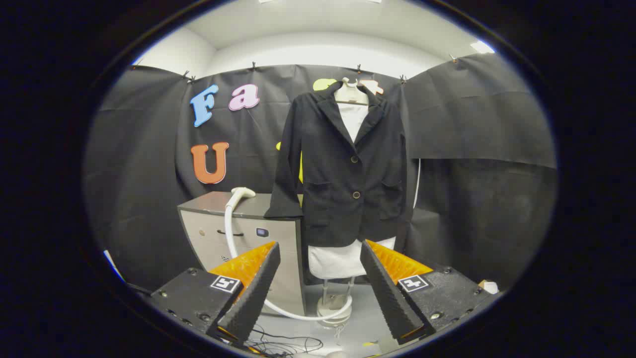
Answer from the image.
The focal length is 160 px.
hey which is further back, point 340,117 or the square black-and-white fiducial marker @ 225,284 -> My answer is point 340,117.
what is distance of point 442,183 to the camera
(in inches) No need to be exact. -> Roughly 32 inches.
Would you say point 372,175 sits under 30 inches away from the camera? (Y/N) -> Y
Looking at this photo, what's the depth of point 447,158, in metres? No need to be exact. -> About 0.68 metres from the camera.
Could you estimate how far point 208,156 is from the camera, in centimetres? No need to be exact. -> The camera is 80 centimetres from point 208,156.
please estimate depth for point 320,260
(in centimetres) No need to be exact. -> Point 320,260 sits about 52 centimetres away.
